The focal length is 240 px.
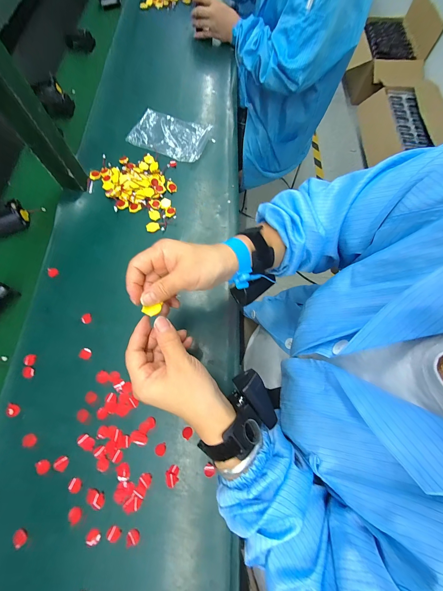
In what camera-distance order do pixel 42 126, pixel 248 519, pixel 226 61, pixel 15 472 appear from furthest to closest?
1. pixel 226 61
2. pixel 42 126
3. pixel 15 472
4. pixel 248 519

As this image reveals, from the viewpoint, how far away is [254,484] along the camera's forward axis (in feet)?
0.776

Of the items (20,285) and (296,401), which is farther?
(20,285)

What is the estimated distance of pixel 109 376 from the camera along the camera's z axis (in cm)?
37.4

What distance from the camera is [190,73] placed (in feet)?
2.300

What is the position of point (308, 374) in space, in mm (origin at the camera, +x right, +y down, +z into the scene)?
(98, 90, 270)

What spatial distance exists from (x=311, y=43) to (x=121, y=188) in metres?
0.591

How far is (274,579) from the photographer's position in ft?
0.708

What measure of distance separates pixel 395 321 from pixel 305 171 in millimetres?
1558

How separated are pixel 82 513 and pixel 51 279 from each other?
1.166 feet

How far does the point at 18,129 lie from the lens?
14.68 inches

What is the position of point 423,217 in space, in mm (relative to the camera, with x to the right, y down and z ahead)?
(188, -72, 222)

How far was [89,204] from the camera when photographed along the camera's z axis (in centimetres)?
48.5

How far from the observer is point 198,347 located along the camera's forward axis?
0.403 m

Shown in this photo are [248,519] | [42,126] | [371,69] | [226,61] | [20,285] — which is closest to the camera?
[248,519]

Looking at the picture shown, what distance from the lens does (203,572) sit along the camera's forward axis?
0.297 meters

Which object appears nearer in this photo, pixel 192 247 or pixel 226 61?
pixel 192 247

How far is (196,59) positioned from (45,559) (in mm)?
1118

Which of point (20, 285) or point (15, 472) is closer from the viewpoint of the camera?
point (15, 472)

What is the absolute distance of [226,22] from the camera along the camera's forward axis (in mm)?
677

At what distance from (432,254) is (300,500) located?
25.1cm

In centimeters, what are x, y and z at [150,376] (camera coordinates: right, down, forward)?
(-7.3, 8.4, 24.8)

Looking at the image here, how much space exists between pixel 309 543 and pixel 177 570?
0.631 feet
